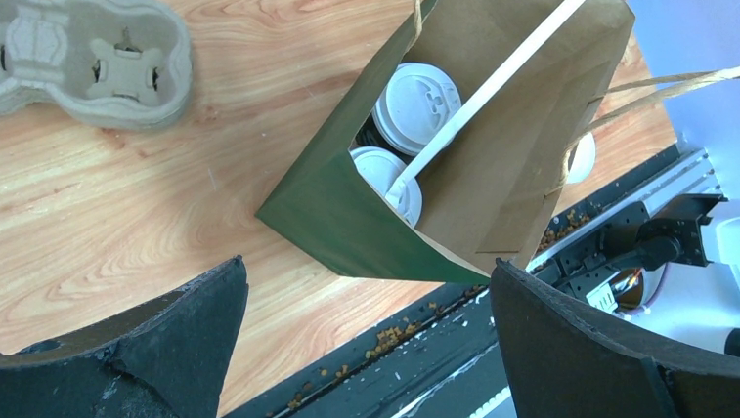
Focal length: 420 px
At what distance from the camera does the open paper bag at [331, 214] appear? Looks like 26.8 cm.
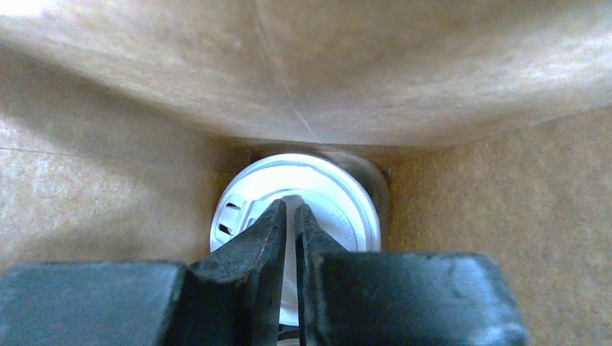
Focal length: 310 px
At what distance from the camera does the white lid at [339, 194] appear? Looks like 15.7 cm.
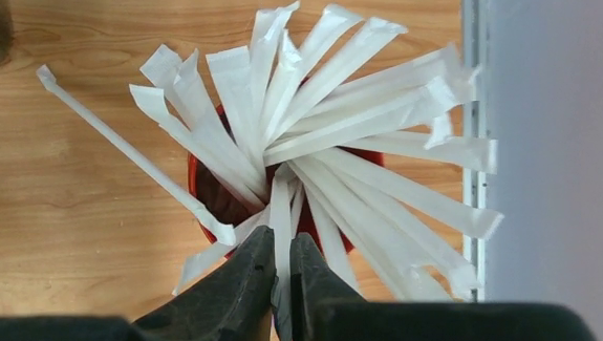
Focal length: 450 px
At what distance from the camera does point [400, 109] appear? Looks like 18.9 cm.
